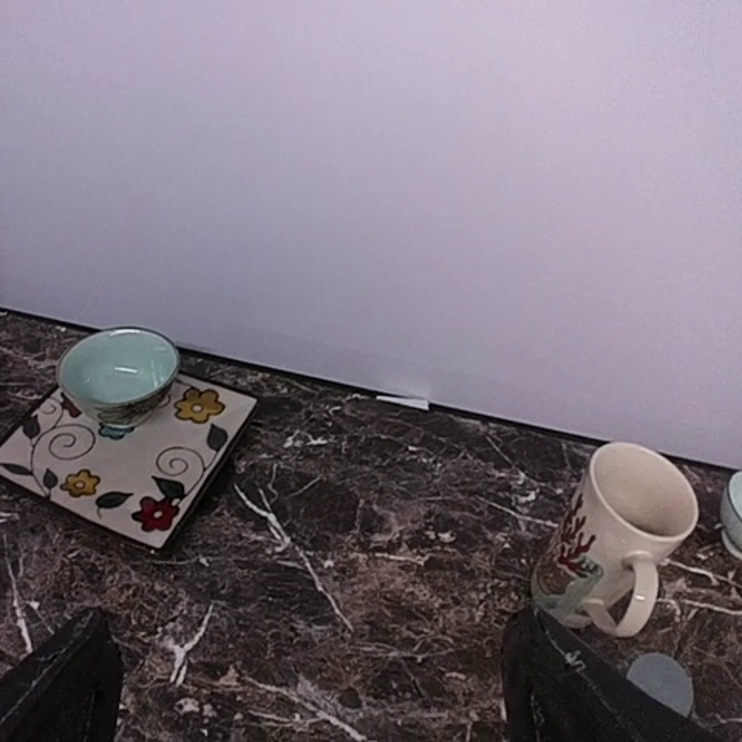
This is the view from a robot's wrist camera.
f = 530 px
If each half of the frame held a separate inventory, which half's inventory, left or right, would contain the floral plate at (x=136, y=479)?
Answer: Left.
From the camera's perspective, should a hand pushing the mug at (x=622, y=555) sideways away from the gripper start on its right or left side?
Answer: Left.
